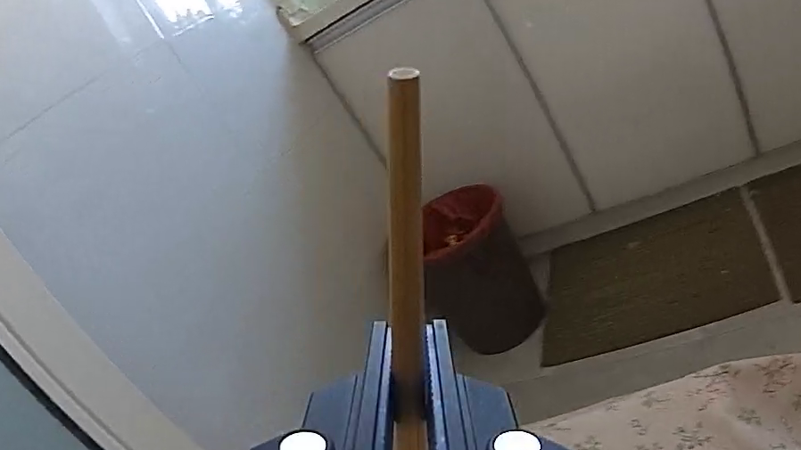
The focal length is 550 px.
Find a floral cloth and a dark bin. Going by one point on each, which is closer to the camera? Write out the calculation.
Floral cloth: at (740, 425), depth ≈ 44.8 cm
Dark bin: at (483, 289), depth ≈ 108.1 cm
Compare the depths: 44.8 < 108.1
Closer: floral cloth
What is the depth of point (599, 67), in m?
1.03
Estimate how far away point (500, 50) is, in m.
1.07
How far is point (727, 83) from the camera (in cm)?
97.3
